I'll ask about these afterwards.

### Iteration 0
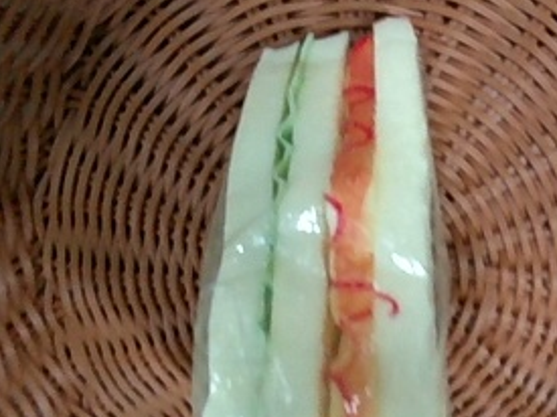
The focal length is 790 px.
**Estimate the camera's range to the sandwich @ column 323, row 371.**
17.4 cm from the camera.

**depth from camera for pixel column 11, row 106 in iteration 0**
25.0 cm.


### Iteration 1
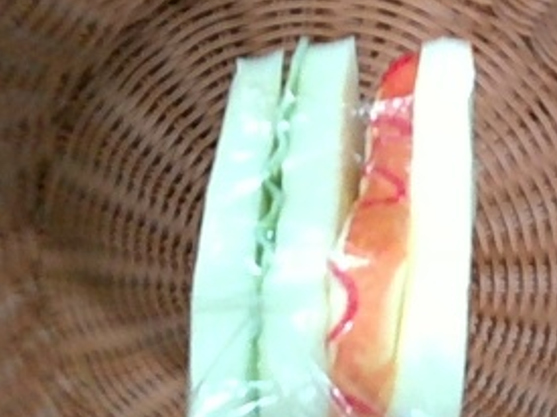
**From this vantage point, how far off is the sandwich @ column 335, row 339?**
It's 12.3 cm away.

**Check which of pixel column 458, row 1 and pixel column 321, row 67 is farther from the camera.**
Pixel column 458, row 1, it's more distant.

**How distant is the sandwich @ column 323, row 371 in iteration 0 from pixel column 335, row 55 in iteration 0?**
Close to 8.5 cm.

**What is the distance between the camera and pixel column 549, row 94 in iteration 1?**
Around 26.3 cm.

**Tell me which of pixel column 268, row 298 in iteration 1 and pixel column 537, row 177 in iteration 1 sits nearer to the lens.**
Pixel column 268, row 298 in iteration 1 is closer to the camera.

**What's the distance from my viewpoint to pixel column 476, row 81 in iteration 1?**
Its depth is about 27.1 cm.

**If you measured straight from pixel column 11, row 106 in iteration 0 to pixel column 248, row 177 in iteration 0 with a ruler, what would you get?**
Best guess: 9.0 cm.

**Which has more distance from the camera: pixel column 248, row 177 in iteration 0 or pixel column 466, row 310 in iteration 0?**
I'd go with pixel column 466, row 310 in iteration 0.

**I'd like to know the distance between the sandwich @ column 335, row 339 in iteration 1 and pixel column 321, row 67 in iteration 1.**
About 5.2 cm, straight-line.

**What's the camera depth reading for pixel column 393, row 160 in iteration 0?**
It's roughly 18.9 cm from the lens.

